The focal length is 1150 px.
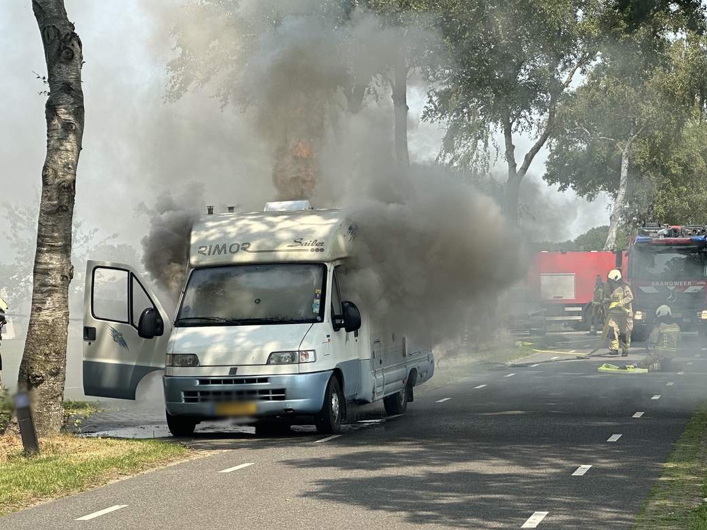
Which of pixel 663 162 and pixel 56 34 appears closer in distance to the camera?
pixel 56 34

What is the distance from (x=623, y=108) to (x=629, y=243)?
1450cm

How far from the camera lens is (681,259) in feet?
113

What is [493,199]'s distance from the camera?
18.9 metres

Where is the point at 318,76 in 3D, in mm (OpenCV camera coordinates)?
(-657, -3577, 21906)

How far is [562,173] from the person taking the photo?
71.6 m

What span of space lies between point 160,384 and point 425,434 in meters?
4.35

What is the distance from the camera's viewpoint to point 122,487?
9.84 metres

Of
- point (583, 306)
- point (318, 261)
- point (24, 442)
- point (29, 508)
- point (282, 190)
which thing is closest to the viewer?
point (29, 508)

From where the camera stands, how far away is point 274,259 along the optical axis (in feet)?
45.4

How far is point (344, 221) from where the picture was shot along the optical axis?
14208 mm

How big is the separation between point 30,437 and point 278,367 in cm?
277

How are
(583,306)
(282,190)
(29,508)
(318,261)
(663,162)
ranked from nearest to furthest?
1. (29,508)
2. (318,261)
3. (282,190)
4. (583,306)
5. (663,162)

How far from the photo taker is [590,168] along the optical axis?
68.0 meters

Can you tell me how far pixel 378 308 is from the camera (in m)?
15.0

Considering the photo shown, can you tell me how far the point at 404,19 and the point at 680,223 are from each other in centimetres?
4695

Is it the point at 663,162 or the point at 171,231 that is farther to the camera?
the point at 663,162

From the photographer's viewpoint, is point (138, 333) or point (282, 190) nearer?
point (138, 333)

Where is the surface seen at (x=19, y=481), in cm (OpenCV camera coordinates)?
(-288, 187, 998)

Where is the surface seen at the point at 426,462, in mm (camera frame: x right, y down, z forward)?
(685, 1866, 10857)

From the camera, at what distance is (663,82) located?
35831 mm

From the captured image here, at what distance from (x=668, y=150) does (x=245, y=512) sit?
54.7 m

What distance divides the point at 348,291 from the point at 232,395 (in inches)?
87.6
